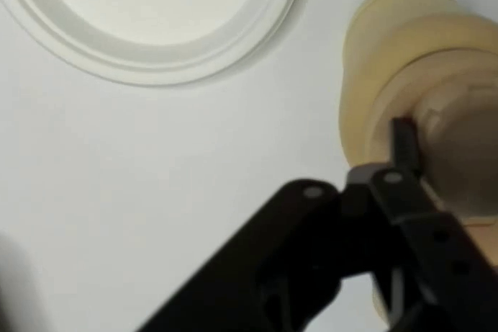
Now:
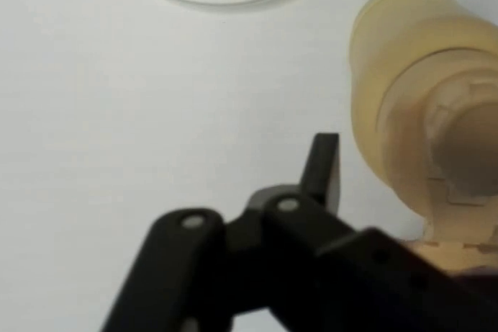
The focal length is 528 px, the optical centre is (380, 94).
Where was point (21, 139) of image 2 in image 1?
[85, 267]
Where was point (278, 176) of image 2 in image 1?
hidden
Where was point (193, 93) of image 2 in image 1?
[222, 167]
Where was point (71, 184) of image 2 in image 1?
[146, 292]
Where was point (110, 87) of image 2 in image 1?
[144, 190]
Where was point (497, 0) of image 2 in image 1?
out of view
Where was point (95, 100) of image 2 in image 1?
[136, 207]
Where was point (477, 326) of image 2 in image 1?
on the gripper
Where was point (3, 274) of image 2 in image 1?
out of view
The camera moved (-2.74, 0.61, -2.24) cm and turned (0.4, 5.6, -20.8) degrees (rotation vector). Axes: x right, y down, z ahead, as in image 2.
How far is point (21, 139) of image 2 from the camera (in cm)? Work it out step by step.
In image 1: (85, 267)
Lens distortion: small
Without the rotation = (85, 267) rotated by (-0.4, -5.6, 20.8) degrees = (-34, 149)
Parallax in x = -34 − 21 = -55 px
Pixels from centre = -34 − 380 = -414 px
Depth = (focal length × move right − pixels from centre × move ahead) ÷ parallax = (528 × (-2.74) − (-414) × (-2.24)) ÷ (-55) = (-1446.72 − 927.36) ÷ (-55) = -2374.08 ÷ (-55) = 43.2 cm
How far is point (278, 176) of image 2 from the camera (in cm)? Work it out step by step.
In image 1: hidden, so can't triangulate
Depth by eye ≈ 45.3 cm
